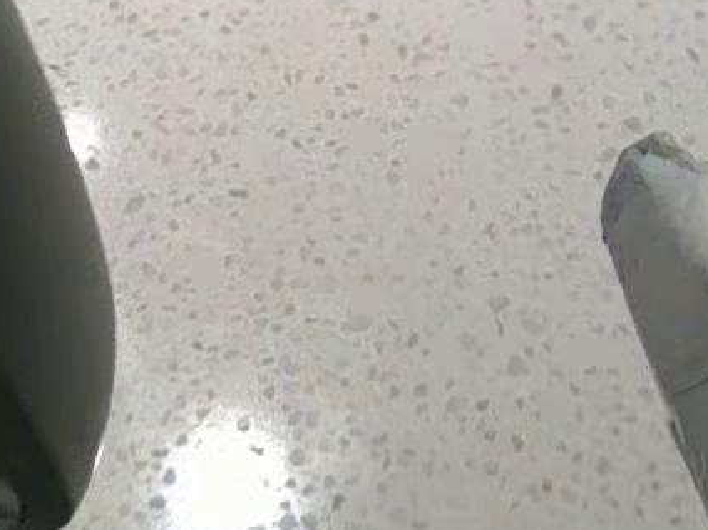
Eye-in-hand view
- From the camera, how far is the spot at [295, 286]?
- 252 millimeters
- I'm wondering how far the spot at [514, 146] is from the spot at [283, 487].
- 102 millimeters
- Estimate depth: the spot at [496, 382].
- 245 millimeters
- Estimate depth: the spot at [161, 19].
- 287 millimeters
